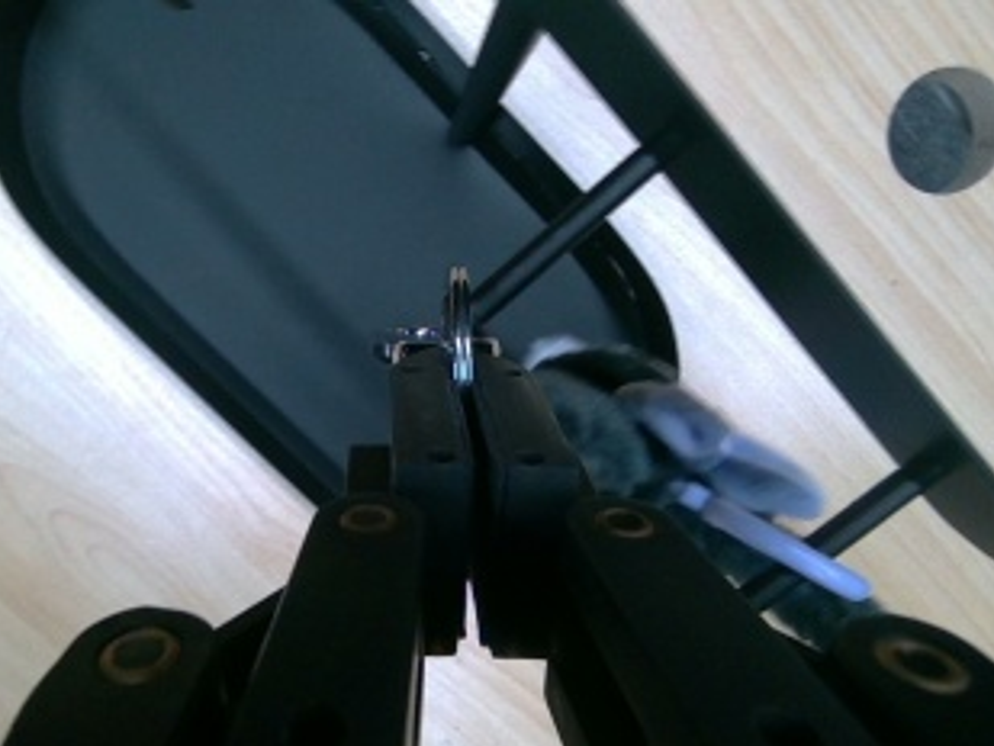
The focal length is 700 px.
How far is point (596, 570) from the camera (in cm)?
6.5
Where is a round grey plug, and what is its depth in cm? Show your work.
Location: (947, 130)
Edge pixels: (948, 69), (948, 194)
Span in the image = 194 - 69 = 125 px
True span ~ 5.0 cm
Depth = focal length * true span / span in the image = 700 * 5.0 / 125 = 28.0 cm
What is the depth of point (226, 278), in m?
0.283
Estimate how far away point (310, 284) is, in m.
0.284
